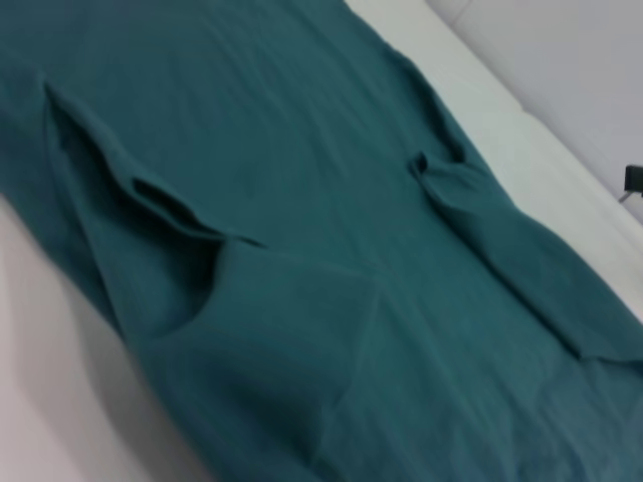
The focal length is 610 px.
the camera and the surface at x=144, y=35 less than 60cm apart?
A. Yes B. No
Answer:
A
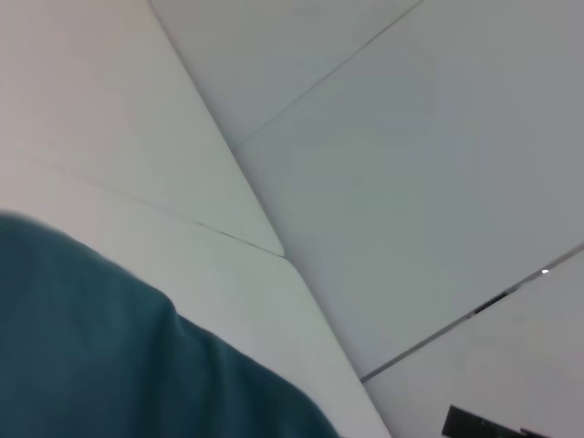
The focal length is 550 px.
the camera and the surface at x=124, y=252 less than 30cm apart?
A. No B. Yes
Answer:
A
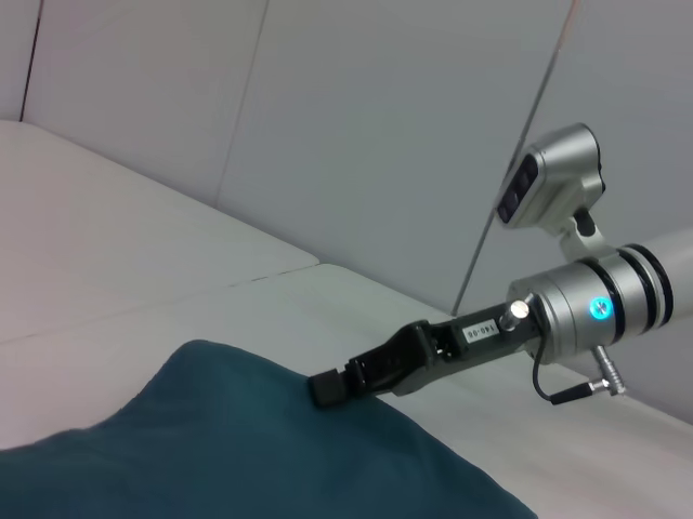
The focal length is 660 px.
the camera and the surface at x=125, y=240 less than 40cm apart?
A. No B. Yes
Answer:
A
